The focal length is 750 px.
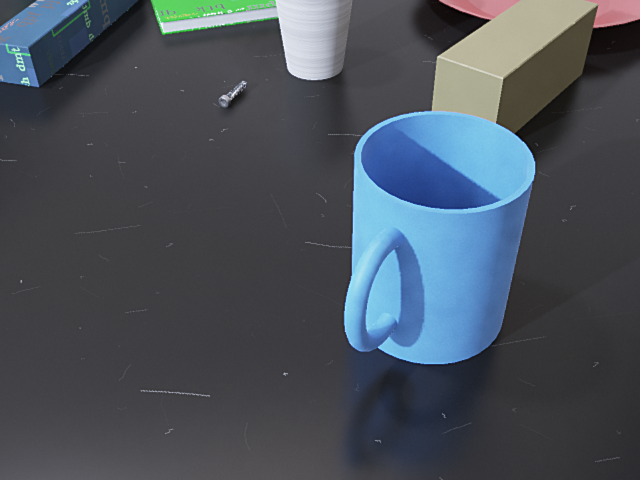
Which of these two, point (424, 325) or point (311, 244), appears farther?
point (311, 244)

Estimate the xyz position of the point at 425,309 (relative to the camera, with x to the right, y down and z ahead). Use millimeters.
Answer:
(52, 34, 368)

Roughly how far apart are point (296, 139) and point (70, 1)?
0.267m

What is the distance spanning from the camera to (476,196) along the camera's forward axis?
0.413 m

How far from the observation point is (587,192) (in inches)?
19.87

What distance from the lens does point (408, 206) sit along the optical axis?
0.332 m

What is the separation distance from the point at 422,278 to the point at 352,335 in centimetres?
4.3

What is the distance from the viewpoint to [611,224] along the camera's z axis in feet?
1.571

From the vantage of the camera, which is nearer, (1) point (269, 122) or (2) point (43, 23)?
(1) point (269, 122)

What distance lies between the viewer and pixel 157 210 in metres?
0.495

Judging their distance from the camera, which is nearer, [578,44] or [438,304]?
[438,304]

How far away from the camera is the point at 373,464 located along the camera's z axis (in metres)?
0.349

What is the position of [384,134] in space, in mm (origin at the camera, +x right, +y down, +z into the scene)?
(33, -54, 386)

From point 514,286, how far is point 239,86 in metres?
0.287

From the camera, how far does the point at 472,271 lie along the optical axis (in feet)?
1.156

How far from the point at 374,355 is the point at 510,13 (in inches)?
12.48

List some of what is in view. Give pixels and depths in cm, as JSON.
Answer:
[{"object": "mug", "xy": [435, 249], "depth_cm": 34.2}, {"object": "block", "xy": [515, 62], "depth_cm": 51.5}]

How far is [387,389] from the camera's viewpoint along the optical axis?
0.382 metres
